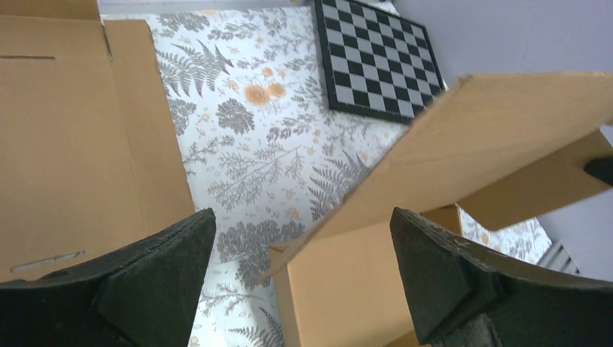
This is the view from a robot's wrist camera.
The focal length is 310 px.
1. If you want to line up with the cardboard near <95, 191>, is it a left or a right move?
left
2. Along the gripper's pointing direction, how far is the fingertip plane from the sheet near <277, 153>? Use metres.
0.256 meters
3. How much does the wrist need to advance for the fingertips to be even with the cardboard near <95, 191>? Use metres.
0.133 meters
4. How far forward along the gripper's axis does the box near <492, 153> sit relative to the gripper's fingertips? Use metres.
0.084 meters
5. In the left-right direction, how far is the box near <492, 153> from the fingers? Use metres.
0.143 meters to the right
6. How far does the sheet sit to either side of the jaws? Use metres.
0.045 meters to the left
